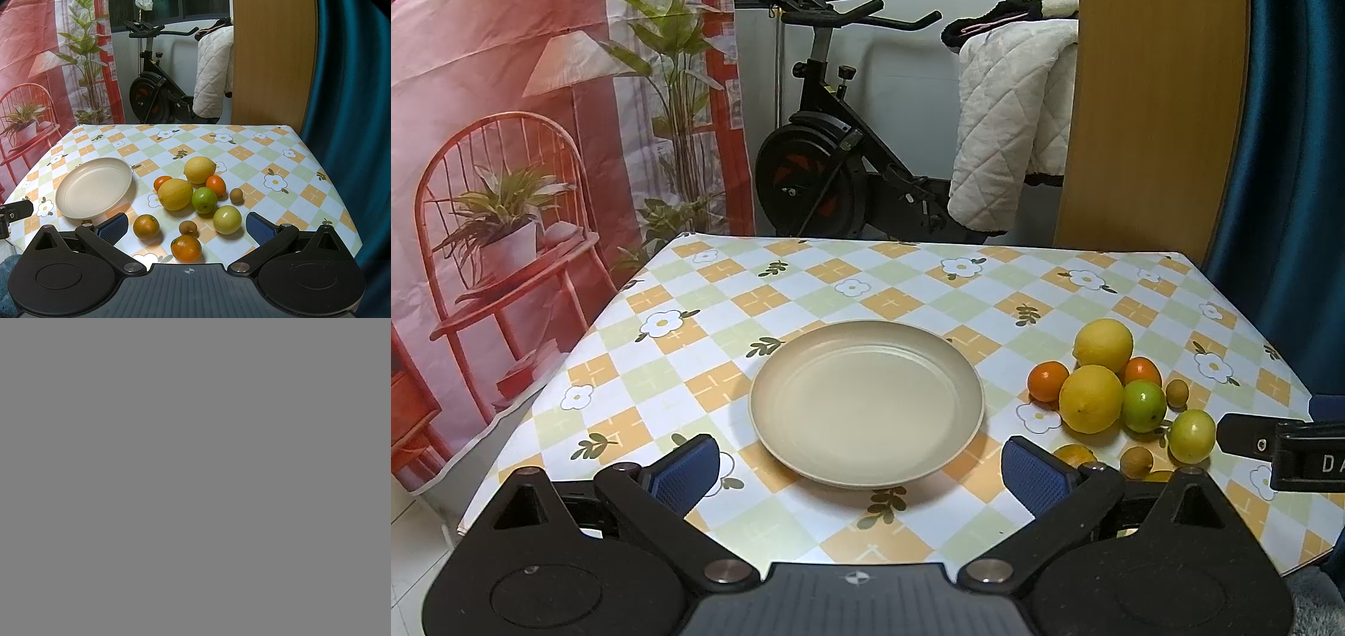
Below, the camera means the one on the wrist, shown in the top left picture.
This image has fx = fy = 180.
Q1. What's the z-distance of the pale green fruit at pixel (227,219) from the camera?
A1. 27.1 centimetres

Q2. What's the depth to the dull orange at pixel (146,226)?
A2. 27.5 centimetres

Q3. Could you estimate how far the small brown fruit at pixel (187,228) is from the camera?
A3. 28.2 centimetres

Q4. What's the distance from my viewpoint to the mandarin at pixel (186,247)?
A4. 23.9 centimetres

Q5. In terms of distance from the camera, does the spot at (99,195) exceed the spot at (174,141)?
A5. Nope

